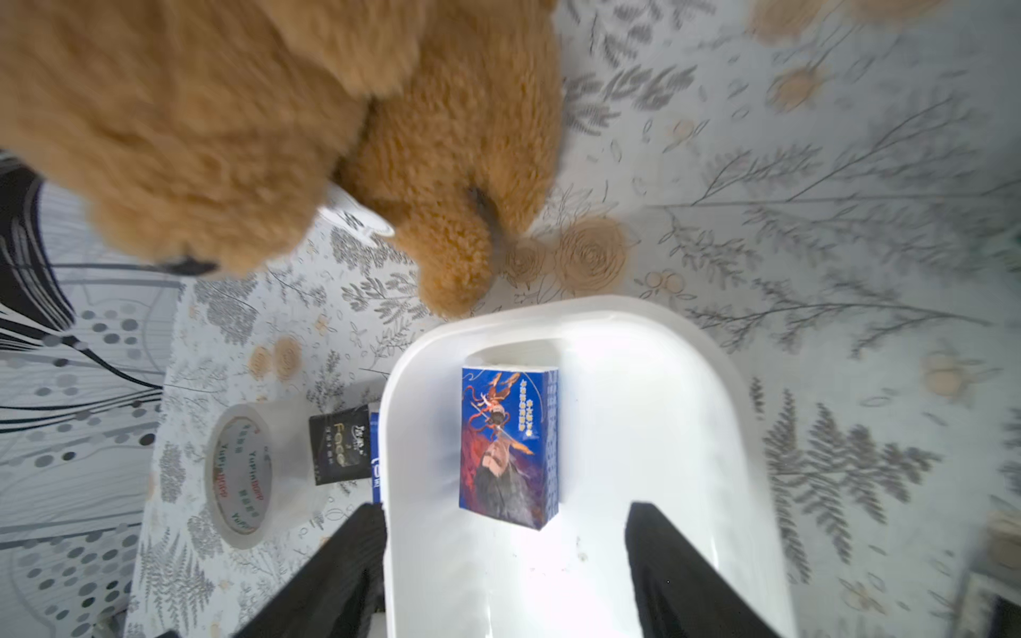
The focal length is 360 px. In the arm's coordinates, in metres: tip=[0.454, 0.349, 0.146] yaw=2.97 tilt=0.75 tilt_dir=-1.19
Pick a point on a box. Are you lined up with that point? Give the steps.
Box: pixel (508, 395)
Spot straight below the gripper: (599, 450)
Gap right in the picture: about -0.038 m
Gap up in the picture: about 0.028 m
Picture right, in the arm's axes = (cos(yaw), sin(yaw)) = (cos(2.97), sin(2.97)) = (-0.985, 0.171)
Picture up, in the arm's axes = (-sin(yaw), cos(yaw)) = (-0.171, -0.985)
Move = gap right * picture right + gap up * picture up = -0.038 * (-0.985, 0.171) + 0.028 * (-0.171, -0.985) = (0.033, -0.034) m
Target = tip + move = (0.454, 0.349) + (0.033, -0.034) = (0.487, 0.315) m
Distance to move = sqrt(0.033^2 + (-0.034)^2) = 0.047 m
Lined up (within 0.02 m)? 0.047 >= 0.02, so no
